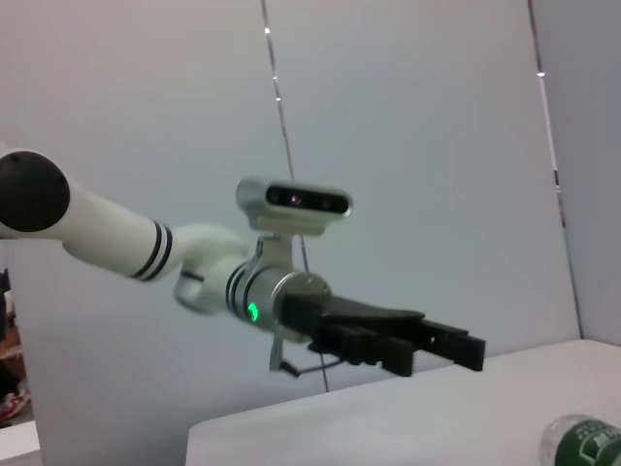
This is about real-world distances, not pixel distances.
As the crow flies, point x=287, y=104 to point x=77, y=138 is twenty-eight centimetres.
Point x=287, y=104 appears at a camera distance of eighty-two centimetres.
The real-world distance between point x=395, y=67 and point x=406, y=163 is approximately fourteen centimetres.
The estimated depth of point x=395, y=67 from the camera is eighty-four centimetres.
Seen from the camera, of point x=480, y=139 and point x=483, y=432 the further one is point x=480, y=139.
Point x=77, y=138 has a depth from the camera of seventy-seven centimetres.
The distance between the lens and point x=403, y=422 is sixty-five centimetres.
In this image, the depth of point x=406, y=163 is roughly eighty-five centimetres.
